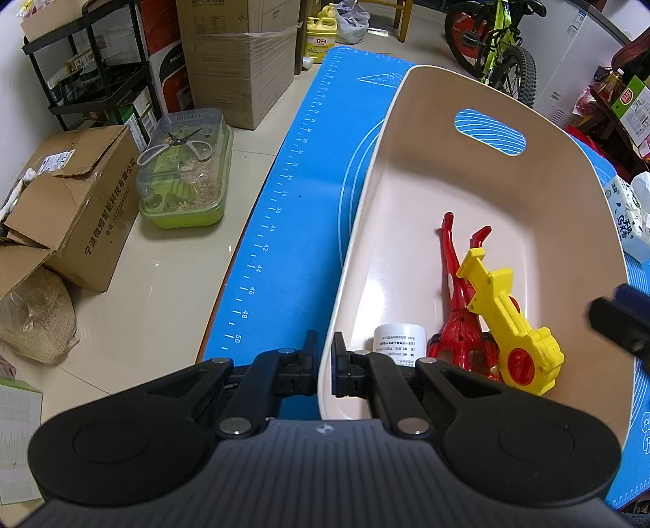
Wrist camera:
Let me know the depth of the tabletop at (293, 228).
0.27 m.
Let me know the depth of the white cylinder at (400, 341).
0.19 m.
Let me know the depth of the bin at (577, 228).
0.21 m.
